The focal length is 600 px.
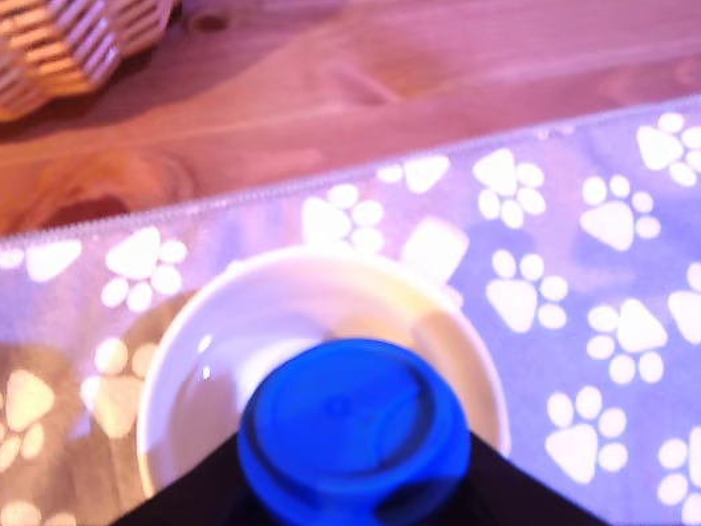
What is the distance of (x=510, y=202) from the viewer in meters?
0.238

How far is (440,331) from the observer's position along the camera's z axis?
0.147 meters

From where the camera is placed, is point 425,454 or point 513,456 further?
point 513,456

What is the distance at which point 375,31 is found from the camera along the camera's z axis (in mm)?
261

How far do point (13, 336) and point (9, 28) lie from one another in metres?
0.098

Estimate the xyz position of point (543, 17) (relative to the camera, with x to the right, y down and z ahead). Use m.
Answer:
(0.085, -0.108, 0.273)

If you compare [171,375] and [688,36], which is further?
[688,36]

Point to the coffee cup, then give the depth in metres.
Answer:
(323, 314), 0.166 metres

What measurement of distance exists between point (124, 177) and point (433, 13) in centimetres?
14.9

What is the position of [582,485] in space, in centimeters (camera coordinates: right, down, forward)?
(7.9, 7.6, 20.7)

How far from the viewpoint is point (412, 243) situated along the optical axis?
8.95 inches

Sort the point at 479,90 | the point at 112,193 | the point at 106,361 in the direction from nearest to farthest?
1. the point at 106,361
2. the point at 112,193
3. the point at 479,90

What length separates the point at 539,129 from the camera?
25.0 cm

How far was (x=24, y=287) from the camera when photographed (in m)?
0.203

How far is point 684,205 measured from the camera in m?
0.246

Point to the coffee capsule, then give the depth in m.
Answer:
(353, 433), 0.087 m

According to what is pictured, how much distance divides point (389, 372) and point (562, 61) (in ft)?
0.710

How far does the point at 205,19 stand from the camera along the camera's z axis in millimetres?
253

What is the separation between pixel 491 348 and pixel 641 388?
5.6cm
